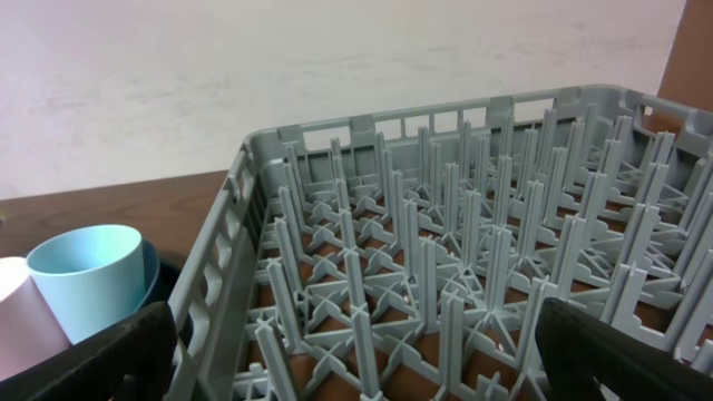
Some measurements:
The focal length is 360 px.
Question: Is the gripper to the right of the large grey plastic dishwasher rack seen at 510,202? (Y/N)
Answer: N.

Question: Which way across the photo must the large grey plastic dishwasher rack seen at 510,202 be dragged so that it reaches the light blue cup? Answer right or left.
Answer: Left.

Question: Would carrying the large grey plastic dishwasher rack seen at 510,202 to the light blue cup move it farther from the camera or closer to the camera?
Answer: Closer.

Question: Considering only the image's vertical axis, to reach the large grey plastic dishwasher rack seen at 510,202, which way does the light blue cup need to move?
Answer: Up.

